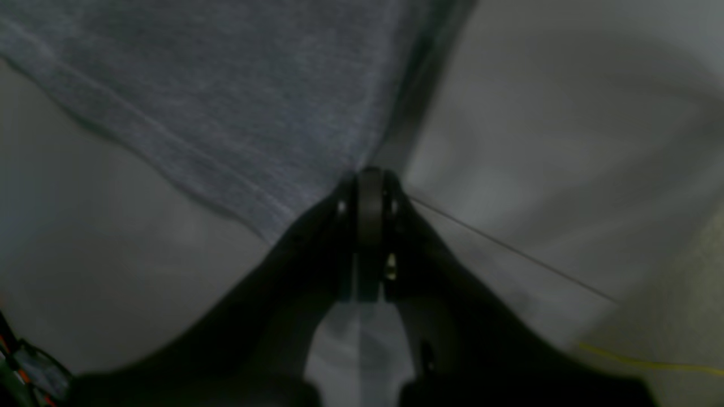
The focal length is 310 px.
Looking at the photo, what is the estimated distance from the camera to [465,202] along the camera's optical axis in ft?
0.356

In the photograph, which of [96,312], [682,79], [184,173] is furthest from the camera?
[96,312]

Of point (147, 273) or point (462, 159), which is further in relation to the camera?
point (147, 273)

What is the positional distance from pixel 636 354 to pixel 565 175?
0.247 ft

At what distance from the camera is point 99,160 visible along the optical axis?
0.513ft

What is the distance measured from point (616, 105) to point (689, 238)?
47 millimetres

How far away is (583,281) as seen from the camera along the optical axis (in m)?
0.106

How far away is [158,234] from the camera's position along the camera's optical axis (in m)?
0.162

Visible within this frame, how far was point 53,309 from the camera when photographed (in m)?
0.248

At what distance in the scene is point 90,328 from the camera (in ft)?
0.784

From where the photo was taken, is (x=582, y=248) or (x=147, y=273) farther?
(x=147, y=273)

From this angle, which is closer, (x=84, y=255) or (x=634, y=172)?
(x=634, y=172)

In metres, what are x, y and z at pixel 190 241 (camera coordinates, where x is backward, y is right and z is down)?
(-0.157, -0.091, 0.018)

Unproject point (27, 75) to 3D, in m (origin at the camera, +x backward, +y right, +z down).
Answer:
(-0.151, -0.172, -0.066)

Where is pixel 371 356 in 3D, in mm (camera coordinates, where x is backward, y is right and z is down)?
(-148, 2, 72)

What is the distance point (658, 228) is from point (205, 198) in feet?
0.570

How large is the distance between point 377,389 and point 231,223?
0.111 meters

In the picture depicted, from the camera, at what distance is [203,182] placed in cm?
14.3

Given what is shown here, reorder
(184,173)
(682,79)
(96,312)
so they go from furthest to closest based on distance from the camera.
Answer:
(96,312) → (184,173) → (682,79)

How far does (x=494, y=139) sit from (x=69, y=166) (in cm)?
21.3

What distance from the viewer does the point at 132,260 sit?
0.179 metres

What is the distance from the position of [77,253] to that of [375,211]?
8.58 inches

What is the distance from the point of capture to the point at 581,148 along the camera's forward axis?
0.091 metres
